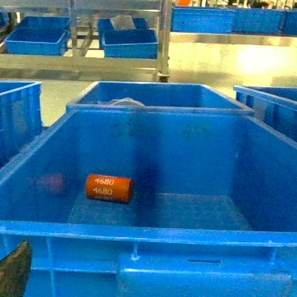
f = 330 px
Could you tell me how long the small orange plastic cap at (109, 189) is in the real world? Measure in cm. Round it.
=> 9
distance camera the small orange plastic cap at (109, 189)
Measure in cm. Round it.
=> 58
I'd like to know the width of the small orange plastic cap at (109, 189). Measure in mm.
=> 47
